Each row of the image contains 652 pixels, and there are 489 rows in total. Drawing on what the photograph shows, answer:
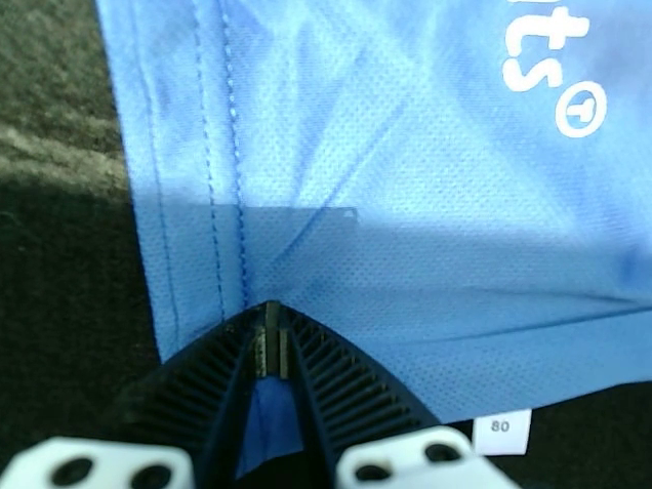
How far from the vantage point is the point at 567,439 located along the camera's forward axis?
0.168 meters

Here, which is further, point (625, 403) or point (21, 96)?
point (625, 403)

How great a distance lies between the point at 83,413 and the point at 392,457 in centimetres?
10.2

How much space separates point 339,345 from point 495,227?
61 millimetres

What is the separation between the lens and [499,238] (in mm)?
135

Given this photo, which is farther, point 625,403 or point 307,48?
point 625,403

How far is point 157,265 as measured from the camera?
11.6 cm

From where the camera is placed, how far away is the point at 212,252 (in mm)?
119

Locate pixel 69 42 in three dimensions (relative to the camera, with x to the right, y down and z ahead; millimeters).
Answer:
(-60, -47, 107)

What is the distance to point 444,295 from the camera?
13.7 centimetres

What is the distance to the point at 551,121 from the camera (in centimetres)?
13.3

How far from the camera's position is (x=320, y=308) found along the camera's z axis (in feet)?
0.430

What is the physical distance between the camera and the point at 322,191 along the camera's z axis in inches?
4.84

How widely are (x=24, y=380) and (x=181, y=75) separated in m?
0.096

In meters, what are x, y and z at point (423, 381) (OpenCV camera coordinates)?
(0.028, 0.040, 0.136)

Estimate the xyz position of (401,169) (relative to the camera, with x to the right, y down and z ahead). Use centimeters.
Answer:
(2.0, -2.0, 12.7)

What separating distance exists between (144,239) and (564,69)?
0.123 meters

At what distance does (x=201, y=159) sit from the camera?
4.43 inches

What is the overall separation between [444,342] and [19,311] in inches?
4.68
